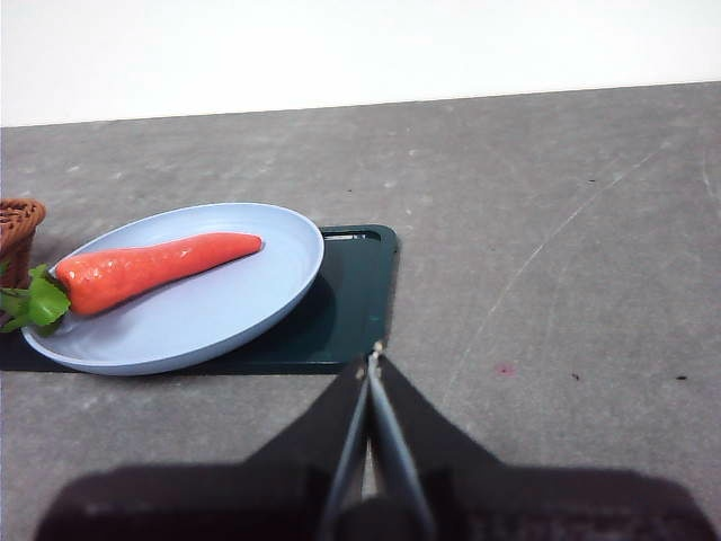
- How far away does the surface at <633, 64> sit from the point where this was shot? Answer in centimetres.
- It's about 66.6 centimetres away.
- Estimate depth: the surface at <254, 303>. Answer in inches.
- The depth is 13.7 inches.
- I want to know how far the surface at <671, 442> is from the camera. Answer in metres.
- Around 0.238 metres.
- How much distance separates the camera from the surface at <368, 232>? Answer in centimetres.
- It's roughly 41.7 centimetres from the lens.
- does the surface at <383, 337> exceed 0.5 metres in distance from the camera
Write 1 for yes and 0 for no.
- 0
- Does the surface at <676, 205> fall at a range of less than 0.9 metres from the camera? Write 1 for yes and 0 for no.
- 1
